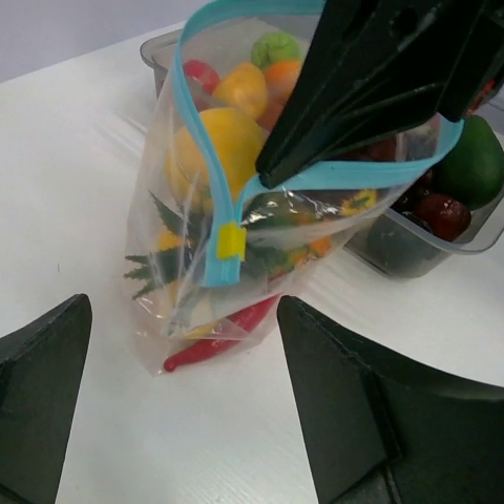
Along the tool axis, the dark red fruit at pixel (x=445, y=214) sits beyond the tool tip by 21 cm.
The lateral offset of the dark red fruit at pixel (x=445, y=214) from the gripper fingertips is 25 cm to the right.
